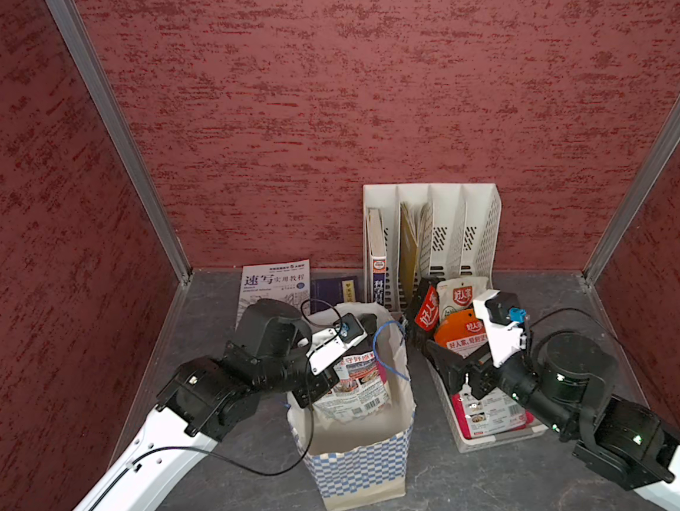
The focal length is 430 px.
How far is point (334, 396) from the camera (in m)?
0.754
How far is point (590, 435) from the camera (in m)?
0.451
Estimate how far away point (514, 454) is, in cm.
90.1
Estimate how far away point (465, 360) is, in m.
0.533
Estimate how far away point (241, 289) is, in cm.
117.4
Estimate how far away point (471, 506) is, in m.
0.832
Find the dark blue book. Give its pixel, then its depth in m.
(323, 292), 1.171 m
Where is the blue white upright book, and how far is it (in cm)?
(378, 249), 93.4 cm
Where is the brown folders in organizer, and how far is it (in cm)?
(415, 236), 98.6 cm
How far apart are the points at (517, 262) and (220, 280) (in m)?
0.862
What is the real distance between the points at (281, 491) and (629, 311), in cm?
95.9
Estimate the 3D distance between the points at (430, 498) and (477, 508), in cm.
9.1
